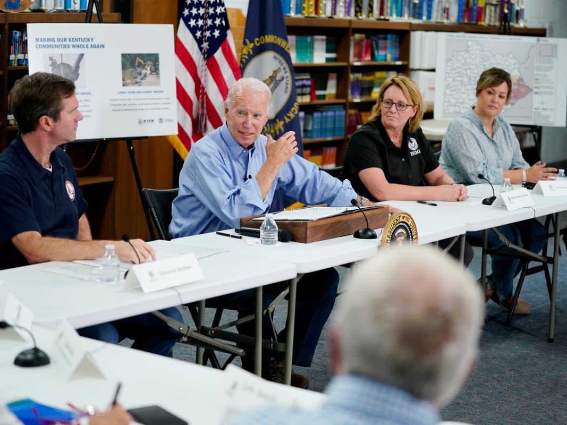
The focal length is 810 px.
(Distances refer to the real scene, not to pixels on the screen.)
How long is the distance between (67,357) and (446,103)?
5.31 meters

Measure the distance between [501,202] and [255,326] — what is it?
1.61m

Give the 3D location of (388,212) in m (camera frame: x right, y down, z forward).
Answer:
(0.43, 0.00, 3.33)

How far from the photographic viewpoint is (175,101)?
4.92 m

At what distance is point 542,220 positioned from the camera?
22.9ft

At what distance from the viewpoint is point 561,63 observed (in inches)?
268

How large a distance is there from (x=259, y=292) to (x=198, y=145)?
925mm

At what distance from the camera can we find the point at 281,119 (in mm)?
5617

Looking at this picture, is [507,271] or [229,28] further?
[229,28]

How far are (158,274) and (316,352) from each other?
1.78 metres

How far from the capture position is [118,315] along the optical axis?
2130 millimetres

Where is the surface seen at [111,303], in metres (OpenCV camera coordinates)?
(-0.46, 0.24, 2.14)

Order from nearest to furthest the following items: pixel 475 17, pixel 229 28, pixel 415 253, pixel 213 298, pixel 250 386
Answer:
pixel 415 253 < pixel 250 386 < pixel 213 298 < pixel 229 28 < pixel 475 17

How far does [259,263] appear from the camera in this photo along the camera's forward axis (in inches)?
103

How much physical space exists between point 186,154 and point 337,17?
2.91 meters

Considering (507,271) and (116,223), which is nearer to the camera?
(507,271)

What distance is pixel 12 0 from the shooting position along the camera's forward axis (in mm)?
4664

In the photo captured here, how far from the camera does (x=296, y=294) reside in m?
3.31

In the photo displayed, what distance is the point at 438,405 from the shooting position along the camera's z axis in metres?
0.98

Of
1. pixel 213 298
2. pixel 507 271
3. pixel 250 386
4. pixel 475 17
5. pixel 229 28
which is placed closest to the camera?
pixel 250 386

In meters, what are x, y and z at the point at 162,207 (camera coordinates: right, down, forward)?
(-0.51, -0.02, 3.41)

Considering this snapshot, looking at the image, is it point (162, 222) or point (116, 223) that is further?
point (116, 223)

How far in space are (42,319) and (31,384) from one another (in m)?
0.38
